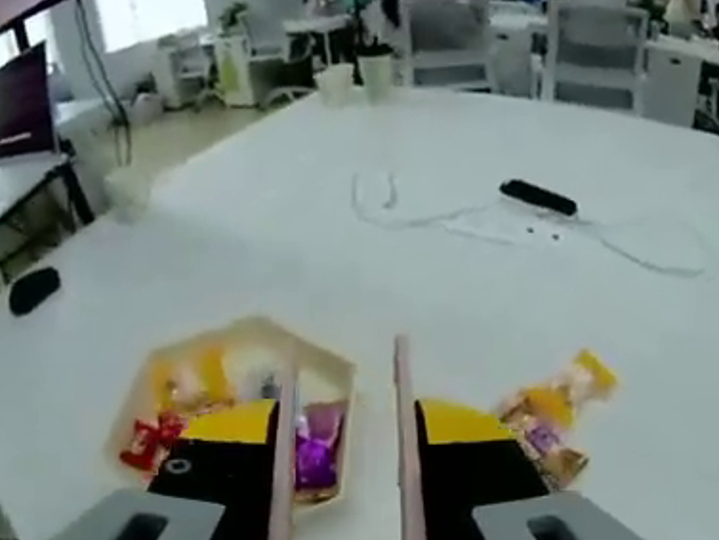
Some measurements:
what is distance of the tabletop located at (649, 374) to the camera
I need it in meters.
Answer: about 0.289 m
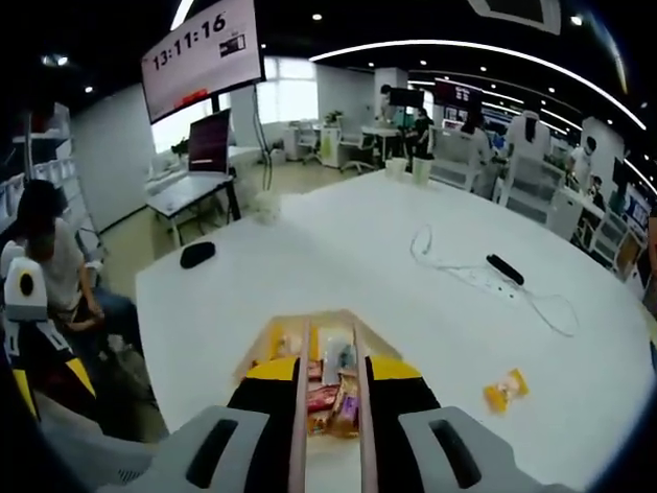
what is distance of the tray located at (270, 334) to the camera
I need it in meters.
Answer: about 0.287 m
